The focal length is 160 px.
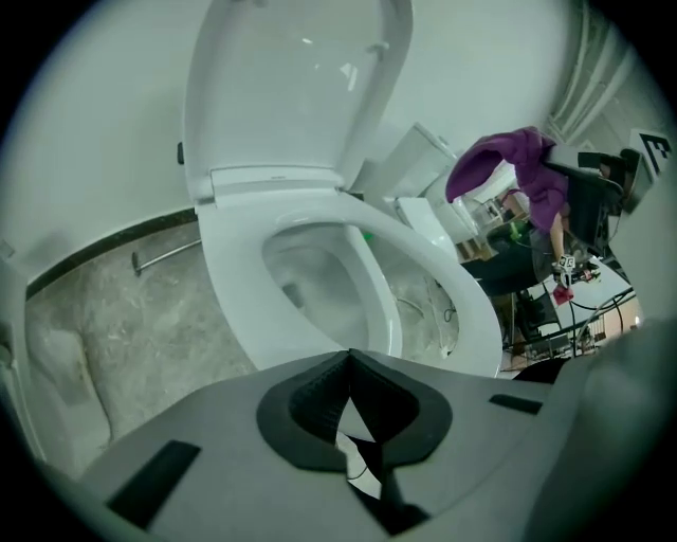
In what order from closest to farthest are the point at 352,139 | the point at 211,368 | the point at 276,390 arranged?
the point at 276,390, the point at 352,139, the point at 211,368

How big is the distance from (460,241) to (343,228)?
1498 mm

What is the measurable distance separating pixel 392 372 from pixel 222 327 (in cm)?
73.5

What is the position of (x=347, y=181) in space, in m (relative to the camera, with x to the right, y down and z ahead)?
(0.009, -0.268, 0.440)

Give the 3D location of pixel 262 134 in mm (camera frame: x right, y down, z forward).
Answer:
(-165, -276, 245)

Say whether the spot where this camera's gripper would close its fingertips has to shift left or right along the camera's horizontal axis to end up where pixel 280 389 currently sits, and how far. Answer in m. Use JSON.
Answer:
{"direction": "left", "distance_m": 0.036}

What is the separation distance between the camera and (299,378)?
6.9 centimetres

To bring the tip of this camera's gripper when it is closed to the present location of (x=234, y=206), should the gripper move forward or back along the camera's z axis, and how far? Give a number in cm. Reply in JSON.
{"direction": "forward", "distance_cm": 17.8}

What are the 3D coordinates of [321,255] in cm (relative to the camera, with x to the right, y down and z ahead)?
(-7.3, -5.0, 49.8)

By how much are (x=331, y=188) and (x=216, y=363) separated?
76.9cm

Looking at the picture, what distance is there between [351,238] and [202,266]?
0.695m

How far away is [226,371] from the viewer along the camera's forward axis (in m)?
0.492

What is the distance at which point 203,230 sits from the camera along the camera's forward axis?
0.241 m

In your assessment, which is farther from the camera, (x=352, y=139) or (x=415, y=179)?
(x=415, y=179)

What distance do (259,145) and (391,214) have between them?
588 millimetres

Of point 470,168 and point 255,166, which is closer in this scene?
point 470,168

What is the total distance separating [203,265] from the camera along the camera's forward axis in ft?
1.968

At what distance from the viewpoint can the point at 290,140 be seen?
289 millimetres

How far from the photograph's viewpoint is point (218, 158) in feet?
0.747

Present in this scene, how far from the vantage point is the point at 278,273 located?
1.616 ft

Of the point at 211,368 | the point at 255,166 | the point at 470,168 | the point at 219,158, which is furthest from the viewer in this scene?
the point at 211,368

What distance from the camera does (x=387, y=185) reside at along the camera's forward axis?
2.132ft

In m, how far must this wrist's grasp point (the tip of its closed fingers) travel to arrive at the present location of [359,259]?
0.319

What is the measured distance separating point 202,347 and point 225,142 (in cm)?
69.9

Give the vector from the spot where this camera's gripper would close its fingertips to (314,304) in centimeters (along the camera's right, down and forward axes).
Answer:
(-11.3, 6.3, 44.5)

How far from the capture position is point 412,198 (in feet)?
2.658

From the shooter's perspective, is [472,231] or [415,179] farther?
[472,231]
